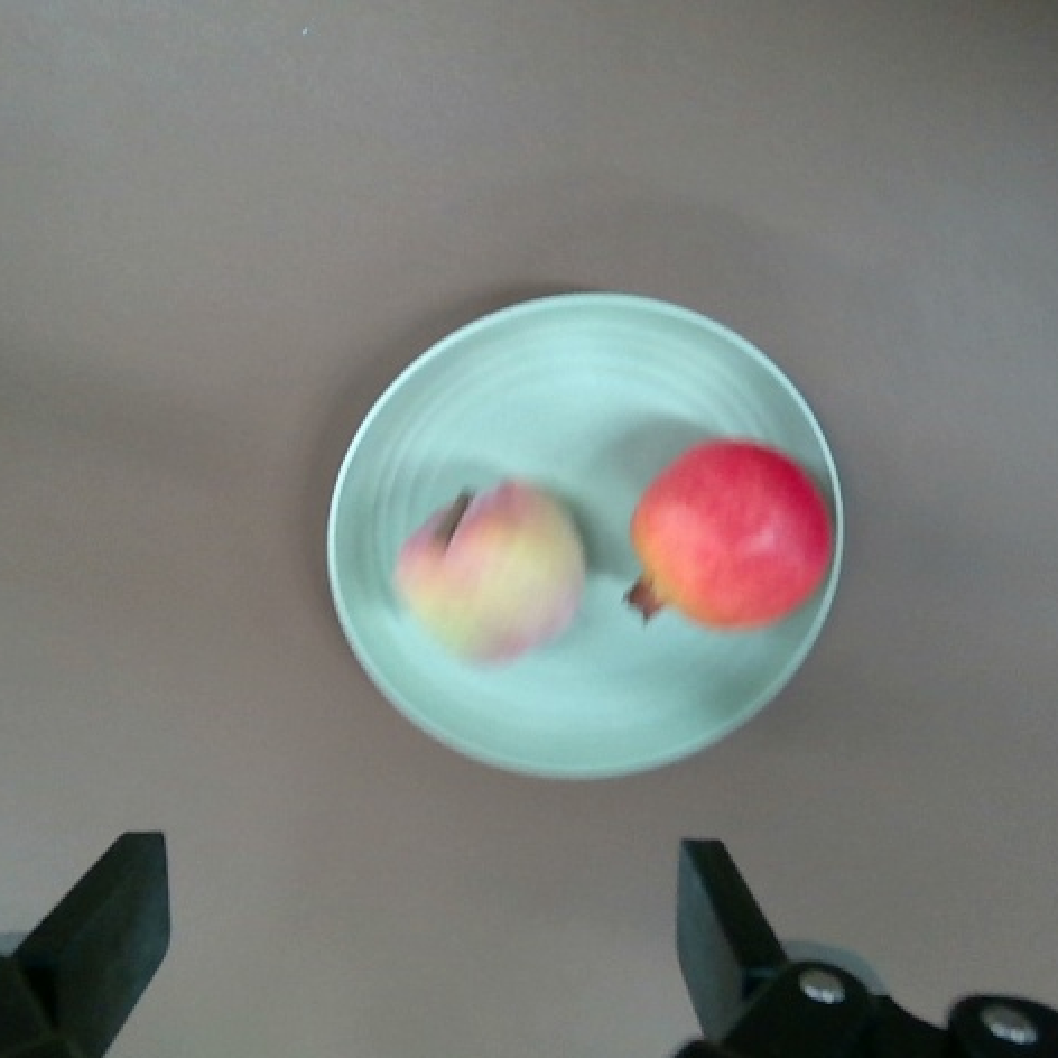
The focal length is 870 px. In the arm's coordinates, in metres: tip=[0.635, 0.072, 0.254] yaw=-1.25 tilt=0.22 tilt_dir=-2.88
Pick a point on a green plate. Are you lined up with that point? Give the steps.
Green plate: pixel (574, 393)
Spot straight below the gripper: (460, 534)
Gap right in the picture ~ 0.049 m
Gap up in the picture ~ 0.047 m
Picture right, in the arm's axes = (cos(yaw), sin(yaw)) = (cos(-1.25), sin(-1.25)) = (0.315, -0.949)
Picture up, in the arm's axes = (-sin(yaw), cos(yaw)) = (0.949, 0.315)
Move = gap right * picture right + gap up * picture up = 0.049 * (0.315, -0.949) + 0.047 * (0.949, 0.315) = (0.060, -0.032) m
New position = tip + move = (0.635, 0.072) + (0.060, -0.032) = (0.695, 0.040) m
Distance to move = sqrt(0.060**2 + (-0.032)**2) = 0.068 m
Lined up (within 0.02 m)? 0.068 >= 0.02, so no
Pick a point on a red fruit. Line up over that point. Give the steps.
Red fruit: pixel (734, 521)
Spot straight below the gripper: (460, 534)
Gap right in the picture ~ 0.106 m
Gap up in the picture ~ 0.006 m
Picture right, in the arm's axes = (cos(yaw), sin(yaw)) = (cos(-1.25), sin(-1.25)) = (0.315, -0.949)
Picture up, in the arm's axes = (-sin(yaw), cos(yaw)) = (0.949, 0.315)
Move = gap right * picture right + gap up * picture up = 0.106 * (0.315, -0.949) + 0.006 * (0.949, 0.315) = (0.039, -0.099) m
New position = tip + move = (0.635, 0.072) + (0.039, -0.099) = (0.674, -0.027) m
Distance to move = sqrt(0.039**2 + (-0.099)**2) = 0.106 m
Lined up already (within 0.02 m)? 0.106 >= 0.02, so no
